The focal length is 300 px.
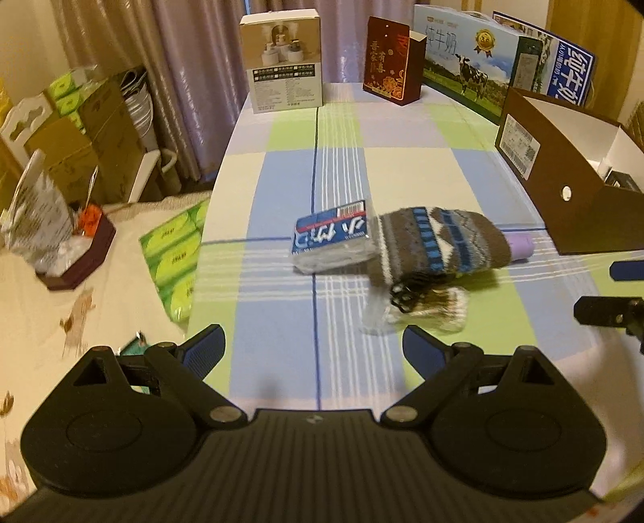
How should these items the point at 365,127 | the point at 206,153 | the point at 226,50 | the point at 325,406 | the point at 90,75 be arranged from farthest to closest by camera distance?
the point at 206,153 > the point at 226,50 > the point at 90,75 > the point at 365,127 > the point at 325,406

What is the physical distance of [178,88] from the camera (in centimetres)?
121.2

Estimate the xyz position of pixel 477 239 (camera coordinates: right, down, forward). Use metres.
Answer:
(0.150, -0.015, 0.249)

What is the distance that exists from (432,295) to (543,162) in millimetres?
269

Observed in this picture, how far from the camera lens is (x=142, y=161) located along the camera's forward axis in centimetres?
107.0

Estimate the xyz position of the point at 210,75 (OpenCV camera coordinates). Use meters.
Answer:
(-0.516, -0.892, 1.230)

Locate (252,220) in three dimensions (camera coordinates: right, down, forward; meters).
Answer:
(-0.073, -0.042, 0.348)

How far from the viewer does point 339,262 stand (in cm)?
27.8

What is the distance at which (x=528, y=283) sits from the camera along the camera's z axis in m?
0.273

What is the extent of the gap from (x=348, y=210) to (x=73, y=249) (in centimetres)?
77.9

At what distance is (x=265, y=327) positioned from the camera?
0.265 metres

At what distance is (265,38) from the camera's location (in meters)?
0.399

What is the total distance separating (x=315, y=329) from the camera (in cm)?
26.2

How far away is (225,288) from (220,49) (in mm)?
1321

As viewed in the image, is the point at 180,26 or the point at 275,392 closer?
the point at 275,392

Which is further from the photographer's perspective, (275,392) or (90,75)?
(90,75)

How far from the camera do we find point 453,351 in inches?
3.67

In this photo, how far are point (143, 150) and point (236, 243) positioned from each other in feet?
3.630

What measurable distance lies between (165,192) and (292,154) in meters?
1.116

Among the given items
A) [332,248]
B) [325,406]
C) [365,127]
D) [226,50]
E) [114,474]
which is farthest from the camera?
[226,50]

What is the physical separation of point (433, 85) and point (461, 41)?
0.480ft

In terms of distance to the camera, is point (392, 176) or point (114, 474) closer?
point (114, 474)

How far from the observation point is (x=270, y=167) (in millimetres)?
408
